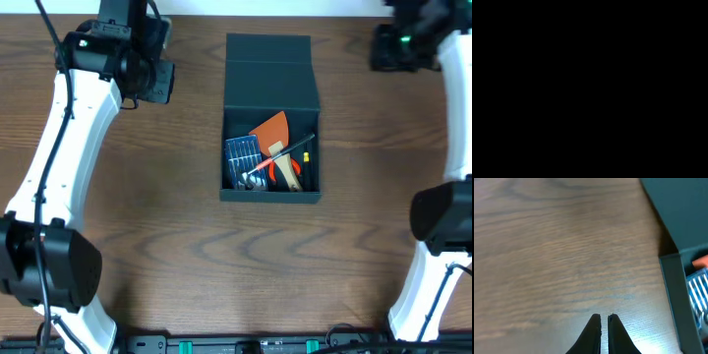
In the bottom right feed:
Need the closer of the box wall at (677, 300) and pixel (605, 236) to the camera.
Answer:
The box wall at (677, 300).
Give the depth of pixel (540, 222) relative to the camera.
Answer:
30.0 cm.
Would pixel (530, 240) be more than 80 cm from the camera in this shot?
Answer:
No.
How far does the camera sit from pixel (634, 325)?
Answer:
28.5 cm.
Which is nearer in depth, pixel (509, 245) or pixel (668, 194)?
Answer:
Pixel (668, 194).
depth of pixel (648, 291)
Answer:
28.5 cm.
